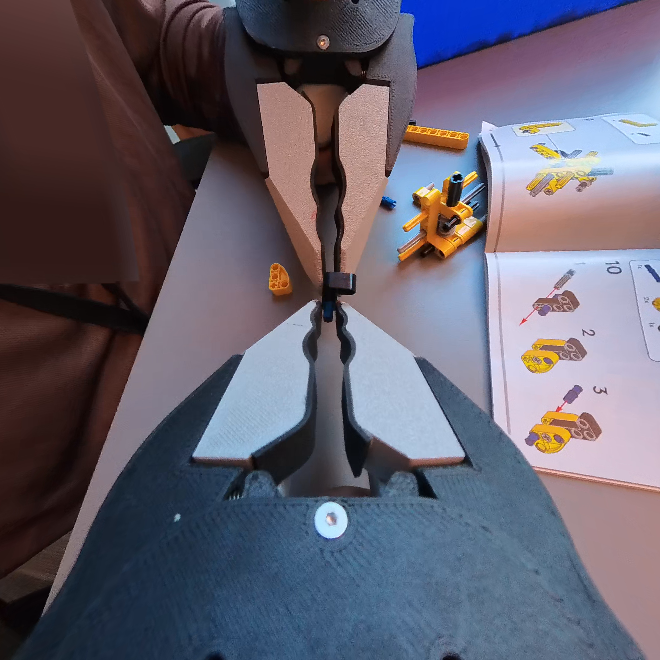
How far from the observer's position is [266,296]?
0.20 meters

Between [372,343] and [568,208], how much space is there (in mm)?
146

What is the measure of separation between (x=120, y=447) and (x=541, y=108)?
1.272 feet

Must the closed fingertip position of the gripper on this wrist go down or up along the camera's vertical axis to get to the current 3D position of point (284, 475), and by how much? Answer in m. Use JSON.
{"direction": "down", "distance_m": 0.052}

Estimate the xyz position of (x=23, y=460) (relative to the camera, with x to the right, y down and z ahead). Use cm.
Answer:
(-18.0, 7.7, 16.3)

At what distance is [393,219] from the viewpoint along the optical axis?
0.20 metres

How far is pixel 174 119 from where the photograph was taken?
0.996ft

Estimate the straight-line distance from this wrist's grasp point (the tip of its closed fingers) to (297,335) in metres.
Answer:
0.05

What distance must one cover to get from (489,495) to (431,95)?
318mm

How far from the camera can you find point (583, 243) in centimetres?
15.7

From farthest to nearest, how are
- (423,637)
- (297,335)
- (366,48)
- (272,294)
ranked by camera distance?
(272,294) → (366,48) → (297,335) → (423,637)

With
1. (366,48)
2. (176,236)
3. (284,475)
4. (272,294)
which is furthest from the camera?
(176,236)

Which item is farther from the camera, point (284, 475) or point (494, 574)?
point (284, 475)

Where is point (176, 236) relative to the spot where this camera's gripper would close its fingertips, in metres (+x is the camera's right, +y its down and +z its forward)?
(-0.143, -0.073, 0.105)

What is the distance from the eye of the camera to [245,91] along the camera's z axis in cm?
13.0

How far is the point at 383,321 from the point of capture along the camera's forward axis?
173 mm

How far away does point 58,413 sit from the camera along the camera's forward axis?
177mm

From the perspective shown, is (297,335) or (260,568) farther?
(297,335)

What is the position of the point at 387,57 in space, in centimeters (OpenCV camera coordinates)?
(2.7, -13.1, 13.3)

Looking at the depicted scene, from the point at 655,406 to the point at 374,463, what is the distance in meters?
0.14

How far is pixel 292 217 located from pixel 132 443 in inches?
6.90

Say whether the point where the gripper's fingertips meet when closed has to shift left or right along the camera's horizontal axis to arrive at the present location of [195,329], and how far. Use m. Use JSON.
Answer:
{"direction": "left", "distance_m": 0.099}

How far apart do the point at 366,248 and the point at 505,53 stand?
0.23m

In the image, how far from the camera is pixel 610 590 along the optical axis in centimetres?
10.5

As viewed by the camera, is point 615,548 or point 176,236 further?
point 176,236

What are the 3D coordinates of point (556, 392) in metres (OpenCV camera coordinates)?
(0.110, 0.030, 0.134)

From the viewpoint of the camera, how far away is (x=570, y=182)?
0.15 meters
